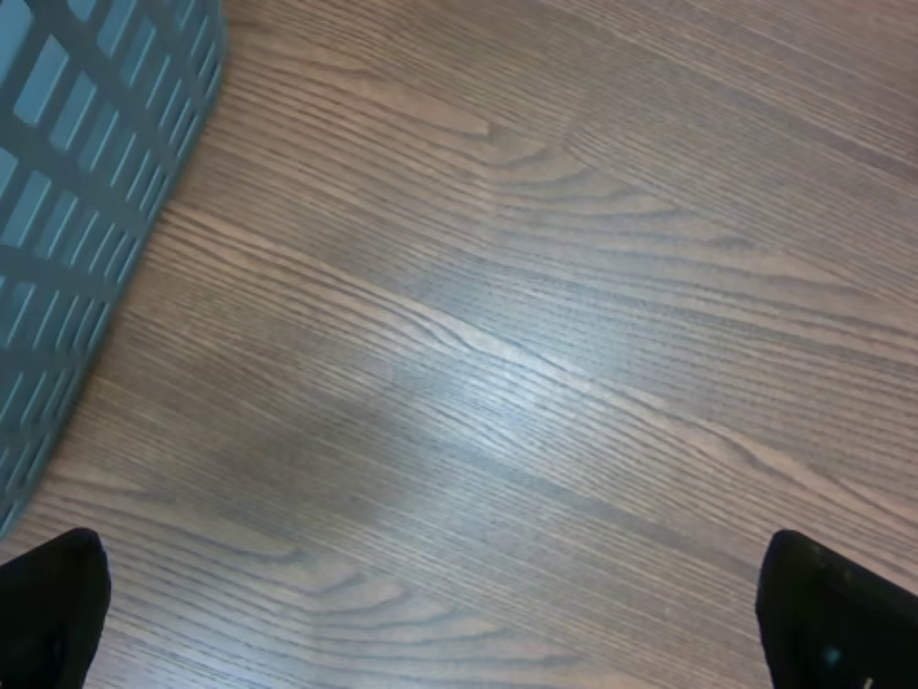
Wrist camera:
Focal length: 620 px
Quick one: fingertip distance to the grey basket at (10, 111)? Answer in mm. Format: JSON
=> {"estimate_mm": 176}
